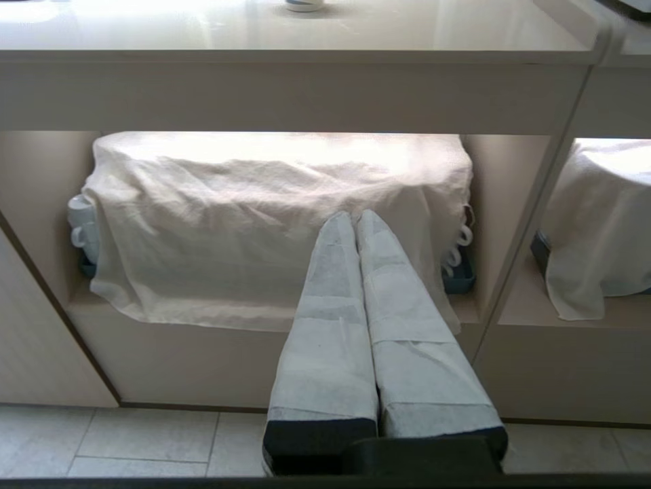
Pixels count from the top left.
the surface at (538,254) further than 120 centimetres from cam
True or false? False.
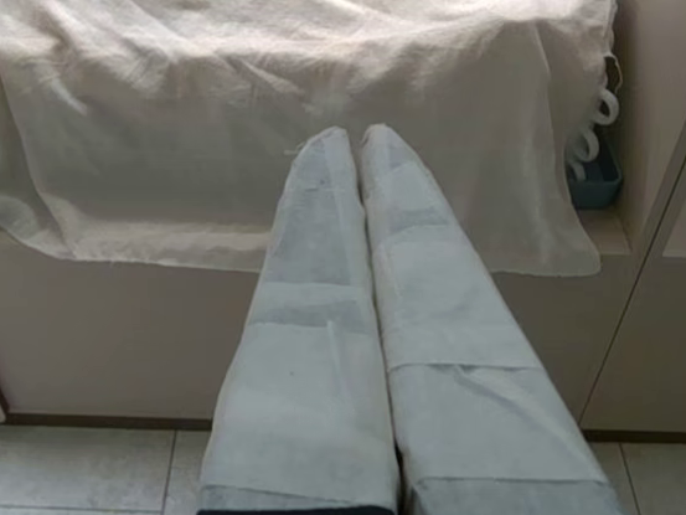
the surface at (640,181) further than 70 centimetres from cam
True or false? True.
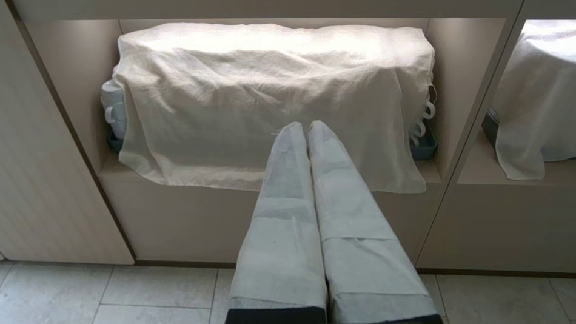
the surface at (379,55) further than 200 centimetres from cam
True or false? False.
